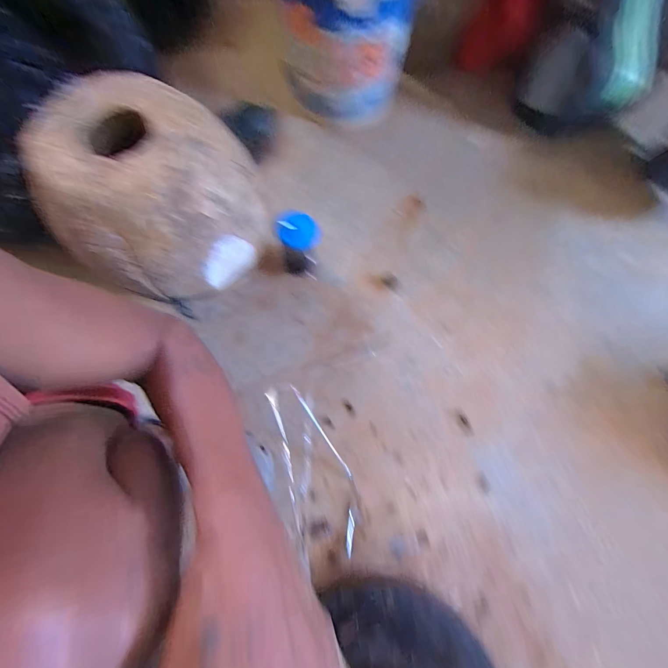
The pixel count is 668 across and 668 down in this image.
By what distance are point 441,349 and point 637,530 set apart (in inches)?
17.75

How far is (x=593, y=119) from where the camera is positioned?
824 millimetres

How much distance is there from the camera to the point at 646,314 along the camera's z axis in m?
0.66

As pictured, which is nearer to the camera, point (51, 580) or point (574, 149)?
point (51, 580)

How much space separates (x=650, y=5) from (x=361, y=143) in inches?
25.86

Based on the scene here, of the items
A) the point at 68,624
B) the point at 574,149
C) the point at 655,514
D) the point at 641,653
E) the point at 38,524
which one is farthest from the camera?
the point at 574,149

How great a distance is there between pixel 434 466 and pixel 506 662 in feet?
0.93

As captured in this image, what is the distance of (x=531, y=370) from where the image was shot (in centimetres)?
60.9

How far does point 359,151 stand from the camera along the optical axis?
897 millimetres

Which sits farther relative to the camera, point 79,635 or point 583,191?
point 583,191

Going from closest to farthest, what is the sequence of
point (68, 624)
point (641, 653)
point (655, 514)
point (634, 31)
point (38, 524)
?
1. point (68, 624)
2. point (38, 524)
3. point (641, 653)
4. point (655, 514)
5. point (634, 31)

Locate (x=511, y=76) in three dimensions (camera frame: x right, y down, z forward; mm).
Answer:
(487, -707, 831)

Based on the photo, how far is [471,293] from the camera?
662mm

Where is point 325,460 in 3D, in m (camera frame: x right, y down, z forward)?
(-0.015, 0.232, 0.554)

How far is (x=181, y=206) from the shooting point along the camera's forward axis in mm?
371

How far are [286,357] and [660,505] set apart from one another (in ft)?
2.41

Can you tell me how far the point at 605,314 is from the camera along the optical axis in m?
0.65

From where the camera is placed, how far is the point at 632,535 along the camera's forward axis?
53.1cm

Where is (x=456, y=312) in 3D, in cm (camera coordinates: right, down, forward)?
(26.3, -4.7, 65.4)

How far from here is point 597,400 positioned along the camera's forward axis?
2.031 feet

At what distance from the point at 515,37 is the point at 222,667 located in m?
1.27

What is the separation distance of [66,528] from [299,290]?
53.4cm

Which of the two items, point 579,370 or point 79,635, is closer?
point 79,635
